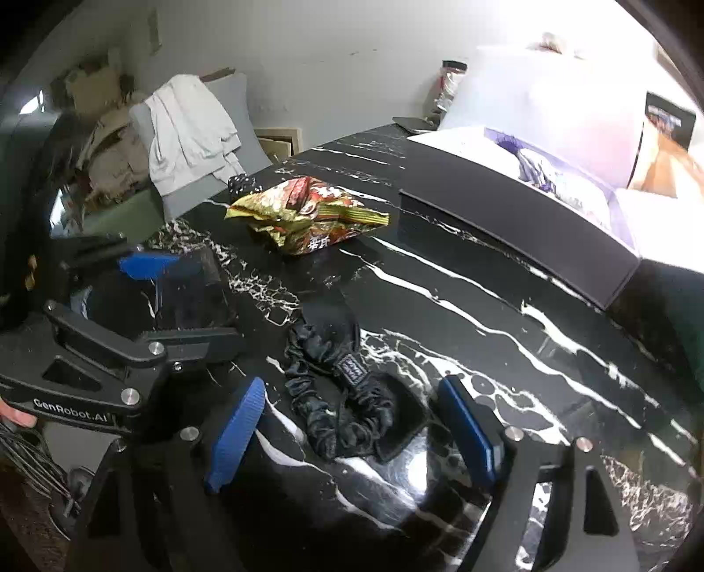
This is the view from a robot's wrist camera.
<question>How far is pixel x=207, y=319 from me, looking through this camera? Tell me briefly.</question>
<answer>Its depth is about 0.132 m.</answer>
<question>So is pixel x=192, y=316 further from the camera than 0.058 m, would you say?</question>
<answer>Yes.</answer>
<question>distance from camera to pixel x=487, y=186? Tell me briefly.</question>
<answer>The camera is 0.184 m from pixel x=487, y=186.</answer>
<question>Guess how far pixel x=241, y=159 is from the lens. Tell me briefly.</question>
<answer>Approximately 0.805 m.</answer>
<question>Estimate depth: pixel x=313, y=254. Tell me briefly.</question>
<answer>I'd say 0.192 m.</answer>
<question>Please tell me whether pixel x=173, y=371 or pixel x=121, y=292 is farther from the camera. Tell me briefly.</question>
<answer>Pixel x=121, y=292 sits farther back.</answer>
